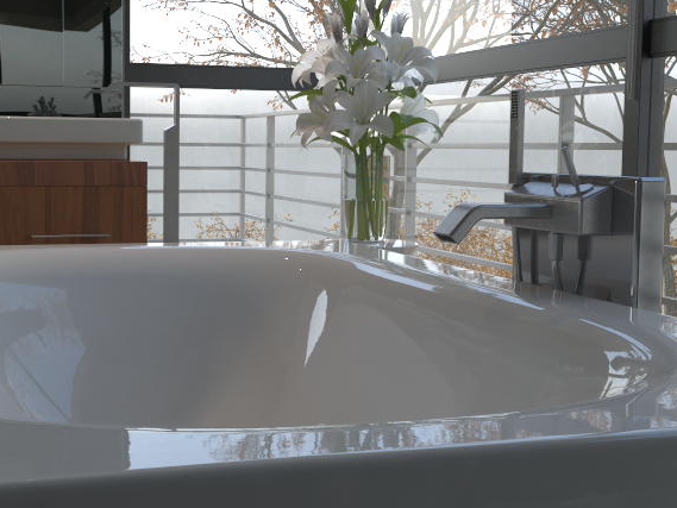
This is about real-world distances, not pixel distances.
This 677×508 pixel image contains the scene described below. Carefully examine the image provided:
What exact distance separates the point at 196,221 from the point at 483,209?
4733 mm

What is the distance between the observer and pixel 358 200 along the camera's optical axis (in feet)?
10.2

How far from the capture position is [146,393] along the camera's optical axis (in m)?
2.51

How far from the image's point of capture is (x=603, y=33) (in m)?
2.82

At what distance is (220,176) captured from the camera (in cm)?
671

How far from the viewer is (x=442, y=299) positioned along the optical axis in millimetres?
2042

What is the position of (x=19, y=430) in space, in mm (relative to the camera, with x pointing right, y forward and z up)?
(-286, 931, -159)

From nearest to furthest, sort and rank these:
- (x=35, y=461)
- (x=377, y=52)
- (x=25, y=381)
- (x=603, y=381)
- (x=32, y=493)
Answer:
(x=32, y=493) < (x=35, y=461) < (x=603, y=381) < (x=25, y=381) < (x=377, y=52)

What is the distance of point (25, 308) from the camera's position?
2.43 metres

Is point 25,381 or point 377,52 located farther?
point 377,52

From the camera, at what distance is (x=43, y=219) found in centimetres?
347

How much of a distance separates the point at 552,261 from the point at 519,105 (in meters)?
0.33

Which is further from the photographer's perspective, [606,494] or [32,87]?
[32,87]

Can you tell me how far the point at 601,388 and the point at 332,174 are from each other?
830 centimetres

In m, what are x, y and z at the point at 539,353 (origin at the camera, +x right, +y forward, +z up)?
(0.31, 1.70, -0.16)

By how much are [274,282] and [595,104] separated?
2.36 m

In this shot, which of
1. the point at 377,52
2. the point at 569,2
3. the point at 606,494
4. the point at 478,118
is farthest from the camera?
the point at 569,2

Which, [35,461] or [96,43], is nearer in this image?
[35,461]

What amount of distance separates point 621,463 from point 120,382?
67.4 inches

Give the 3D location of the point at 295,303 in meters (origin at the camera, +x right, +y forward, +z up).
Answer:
(-0.10, 2.54, -0.12)

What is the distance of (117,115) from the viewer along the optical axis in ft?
13.1

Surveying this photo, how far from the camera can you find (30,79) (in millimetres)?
3831

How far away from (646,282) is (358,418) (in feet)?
2.06
